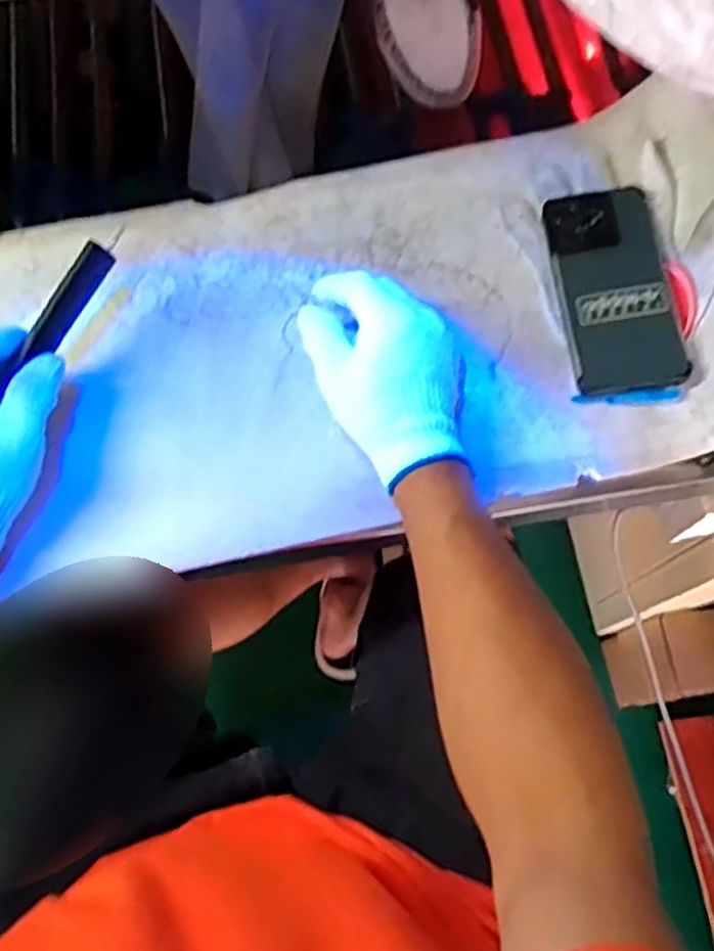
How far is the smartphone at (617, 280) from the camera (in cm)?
56.6
